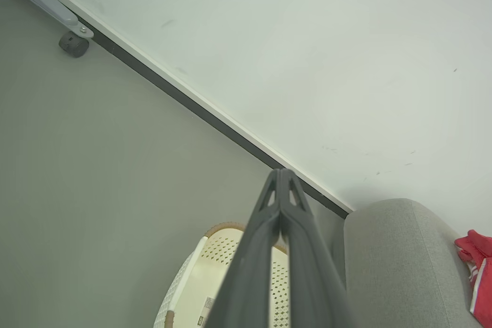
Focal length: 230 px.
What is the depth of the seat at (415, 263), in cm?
55.7
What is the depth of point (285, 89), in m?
0.633
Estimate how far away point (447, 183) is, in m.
0.752
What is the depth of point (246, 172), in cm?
74.2
